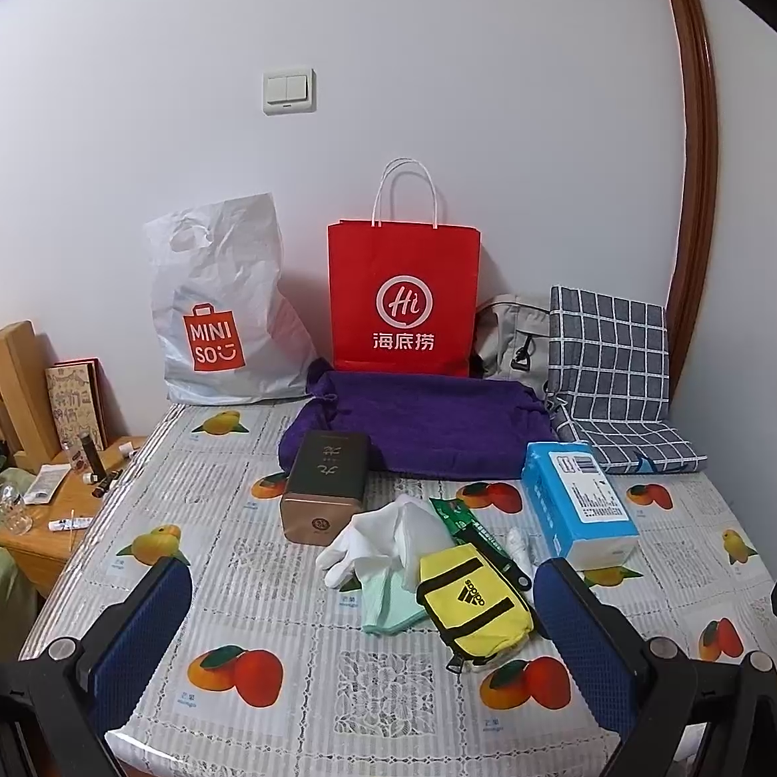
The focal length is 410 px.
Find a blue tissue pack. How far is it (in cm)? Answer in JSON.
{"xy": [578, 504], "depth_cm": 38.0}
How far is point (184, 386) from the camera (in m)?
0.62
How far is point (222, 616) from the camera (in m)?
0.34
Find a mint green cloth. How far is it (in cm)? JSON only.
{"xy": [388, 598], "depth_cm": 35.0}
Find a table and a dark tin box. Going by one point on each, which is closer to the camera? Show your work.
Table: pixel (303, 660), depth: about 30.9 cm
Dark tin box: pixel (325, 481), depth: about 40.5 cm
Comparison: 30.9 < 40.5
Answer: table
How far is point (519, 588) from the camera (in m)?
0.35
